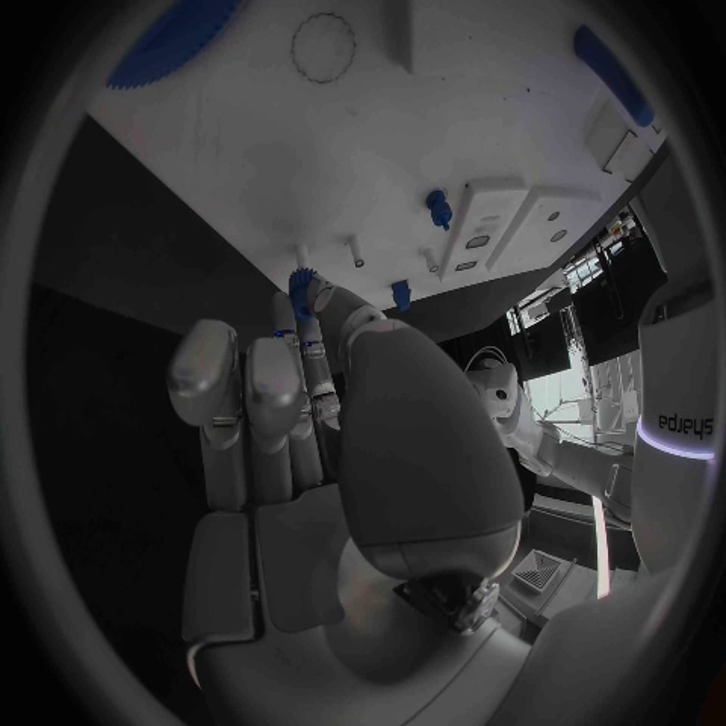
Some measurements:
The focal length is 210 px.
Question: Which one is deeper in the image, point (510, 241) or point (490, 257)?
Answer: point (490, 257)

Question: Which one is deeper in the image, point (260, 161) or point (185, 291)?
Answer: point (185, 291)

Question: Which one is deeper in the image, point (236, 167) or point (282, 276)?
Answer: point (282, 276)

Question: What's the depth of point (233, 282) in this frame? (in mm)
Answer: 148 mm

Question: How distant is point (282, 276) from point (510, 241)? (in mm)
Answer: 218 mm

